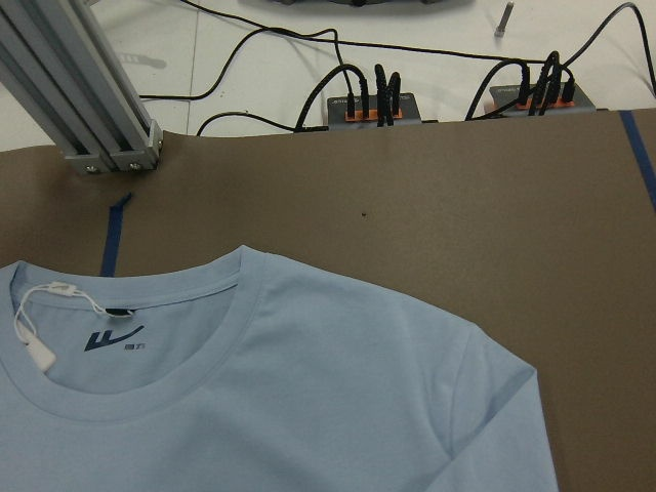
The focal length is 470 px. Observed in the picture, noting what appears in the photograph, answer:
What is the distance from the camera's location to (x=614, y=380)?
0.966ft

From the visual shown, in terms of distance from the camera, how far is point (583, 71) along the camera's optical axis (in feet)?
1.754

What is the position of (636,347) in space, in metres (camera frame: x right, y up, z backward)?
(0.196, -0.066, -0.302)

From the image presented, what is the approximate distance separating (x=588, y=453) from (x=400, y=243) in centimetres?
17.2

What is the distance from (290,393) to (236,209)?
141 millimetres

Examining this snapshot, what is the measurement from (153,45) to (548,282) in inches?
20.81

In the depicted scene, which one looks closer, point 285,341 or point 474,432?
point 474,432

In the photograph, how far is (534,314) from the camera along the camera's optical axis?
314 mm

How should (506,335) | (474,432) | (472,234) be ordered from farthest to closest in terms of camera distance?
1. (472,234)
2. (506,335)
3. (474,432)

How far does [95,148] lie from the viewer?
34.3cm

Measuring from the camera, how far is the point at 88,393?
303 mm

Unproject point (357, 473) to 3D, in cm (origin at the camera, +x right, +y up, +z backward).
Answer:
(1.6, -13.4, -27.8)

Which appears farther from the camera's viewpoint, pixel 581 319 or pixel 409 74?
pixel 409 74

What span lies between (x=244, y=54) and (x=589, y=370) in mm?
491

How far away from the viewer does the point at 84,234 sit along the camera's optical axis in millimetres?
351

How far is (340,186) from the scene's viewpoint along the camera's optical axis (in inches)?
14.25

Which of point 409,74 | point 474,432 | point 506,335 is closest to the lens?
point 474,432

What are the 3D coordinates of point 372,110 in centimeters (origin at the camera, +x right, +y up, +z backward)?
(4.4, 13.6, -48.0)

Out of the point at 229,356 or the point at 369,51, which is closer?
the point at 229,356

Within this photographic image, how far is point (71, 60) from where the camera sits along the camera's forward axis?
0.934ft

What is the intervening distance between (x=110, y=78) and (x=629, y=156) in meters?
0.377

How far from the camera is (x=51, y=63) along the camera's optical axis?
11.03 inches

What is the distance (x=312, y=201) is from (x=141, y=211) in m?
0.129
